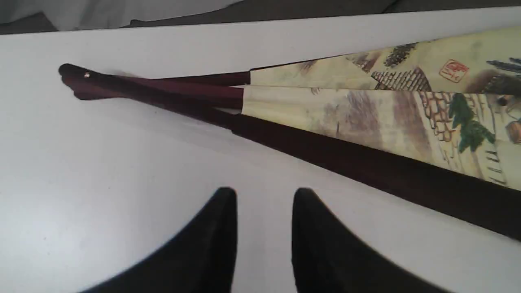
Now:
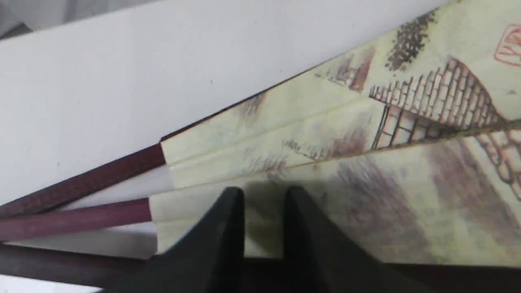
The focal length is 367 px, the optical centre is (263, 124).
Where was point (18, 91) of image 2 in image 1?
[135, 66]
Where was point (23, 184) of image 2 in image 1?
[136, 120]
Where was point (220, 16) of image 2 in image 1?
[268, 43]
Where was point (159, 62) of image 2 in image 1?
[228, 63]
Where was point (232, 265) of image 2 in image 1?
on the gripper
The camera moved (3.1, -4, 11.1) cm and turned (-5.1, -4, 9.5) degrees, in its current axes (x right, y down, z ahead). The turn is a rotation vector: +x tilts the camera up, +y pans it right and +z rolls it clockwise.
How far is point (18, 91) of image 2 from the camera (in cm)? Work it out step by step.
In image 1: (135, 66)
Lens distortion: small
Without the rotation = (135, 66) rotated by (5.1, 4, -9.5) degrees = (151, 54)
Parallax in x = 151 - 18 = 133 px
Pixels from centre = 151 - 263 = -112 px
Depth = (focal length × move right - pixels from centre × move ahead) / parallax = (367 × 3.1 - (-112) × 11.1) / 133 = (1137.7 - (-1243.2)) / 133 = 2380.9 / 133 = 17.9 cm
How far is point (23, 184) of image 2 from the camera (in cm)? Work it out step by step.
In image 1: (136, 120)
Lens distortion: small
Without the rotation = (136, 120) rotated by (5.1, 4, -9.5) degrees = (162, 106)
Parallax in x = 162 - 23 = 139 px
Pixels from centre = 162 - 263 = -101 px
Depth = (focal length × move right - pixels from centre × move ahead) / parallax = (367 × 3.1 - (-101) × 11.1) / 139 = (1137.7 - (-1121.1)) / 139 = 2258.8 / 139 = 16.3 cm
